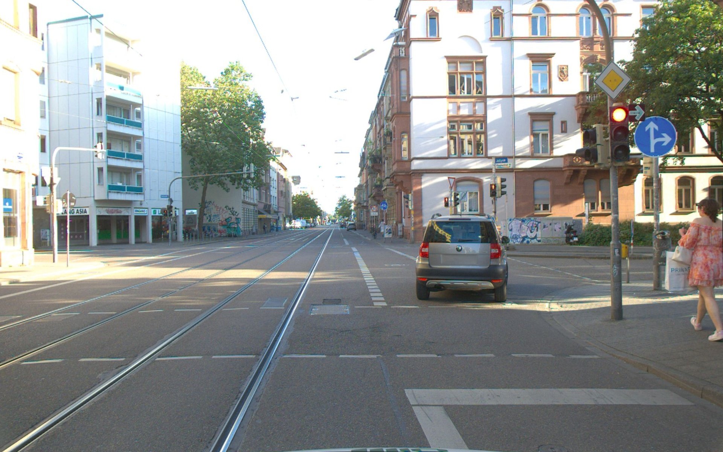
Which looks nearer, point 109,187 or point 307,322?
point 307,322

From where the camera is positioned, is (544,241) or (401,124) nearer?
(544,241)

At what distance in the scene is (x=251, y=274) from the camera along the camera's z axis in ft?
62.6

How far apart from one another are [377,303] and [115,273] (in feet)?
41.7

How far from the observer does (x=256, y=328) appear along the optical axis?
8931 millimetres

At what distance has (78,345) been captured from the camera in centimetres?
784

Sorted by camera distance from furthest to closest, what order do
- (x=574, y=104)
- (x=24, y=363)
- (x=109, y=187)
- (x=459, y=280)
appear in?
(x=109, y=187)
(x=574, y=104)
(x=459, y=280)
(x=24, y=363)

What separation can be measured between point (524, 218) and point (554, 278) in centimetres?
2181

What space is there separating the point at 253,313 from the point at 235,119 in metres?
60.9

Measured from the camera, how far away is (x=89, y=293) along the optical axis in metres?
14.3

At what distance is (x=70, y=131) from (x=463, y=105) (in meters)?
33.1

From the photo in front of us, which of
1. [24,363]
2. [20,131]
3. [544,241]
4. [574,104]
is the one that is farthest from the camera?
[574,104]

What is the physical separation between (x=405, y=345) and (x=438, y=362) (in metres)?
0.86

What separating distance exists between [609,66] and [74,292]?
12.7 metres

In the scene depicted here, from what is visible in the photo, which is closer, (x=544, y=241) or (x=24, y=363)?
(x=24, y=363)

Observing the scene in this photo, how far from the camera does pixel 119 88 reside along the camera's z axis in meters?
52.1

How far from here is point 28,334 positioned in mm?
8886

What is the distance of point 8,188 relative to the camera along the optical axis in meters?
22.9

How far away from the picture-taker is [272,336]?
825 cm

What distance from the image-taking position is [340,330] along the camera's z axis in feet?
28.8

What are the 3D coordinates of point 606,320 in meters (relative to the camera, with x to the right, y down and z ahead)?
(3.72, 1.45, 9.43)

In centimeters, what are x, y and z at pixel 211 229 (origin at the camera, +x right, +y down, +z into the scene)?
(-1957, 85, 7626)

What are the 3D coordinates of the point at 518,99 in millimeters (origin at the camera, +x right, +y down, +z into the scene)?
(10540, -8159, 42363)
